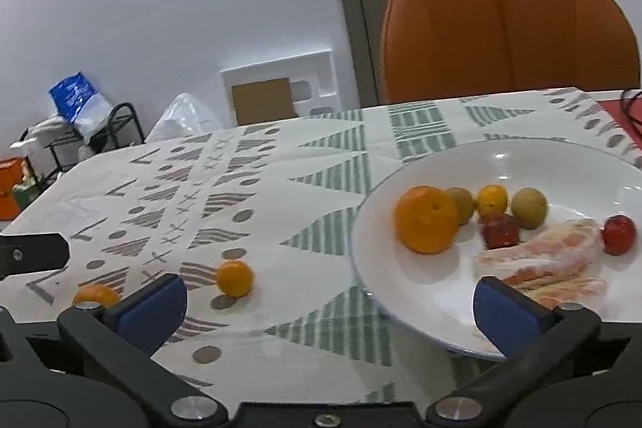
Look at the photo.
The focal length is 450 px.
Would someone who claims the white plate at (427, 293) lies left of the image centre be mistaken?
Yes.
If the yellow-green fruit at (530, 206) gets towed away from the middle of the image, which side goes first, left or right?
Right.
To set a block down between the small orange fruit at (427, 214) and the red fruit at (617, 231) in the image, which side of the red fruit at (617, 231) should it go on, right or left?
Left.
